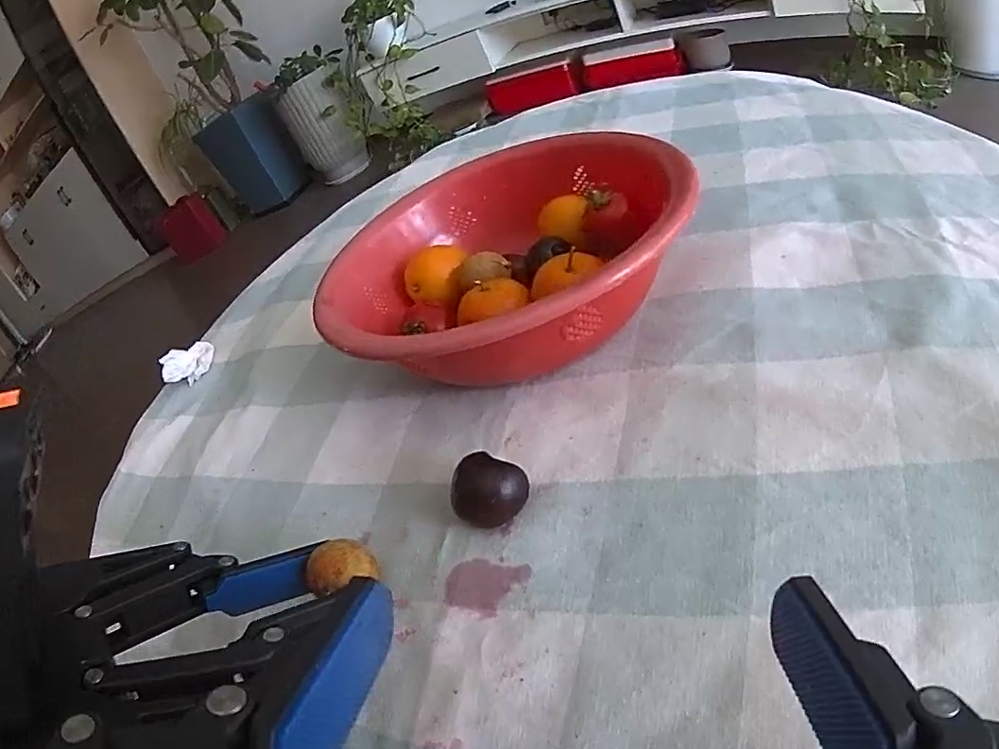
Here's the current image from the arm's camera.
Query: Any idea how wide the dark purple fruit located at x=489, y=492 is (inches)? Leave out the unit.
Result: 1.1
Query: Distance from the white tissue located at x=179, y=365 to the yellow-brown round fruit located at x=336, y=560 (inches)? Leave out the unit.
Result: 12.1
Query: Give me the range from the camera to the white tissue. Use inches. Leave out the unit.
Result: 14.9
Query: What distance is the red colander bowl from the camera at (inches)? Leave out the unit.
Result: 13.4
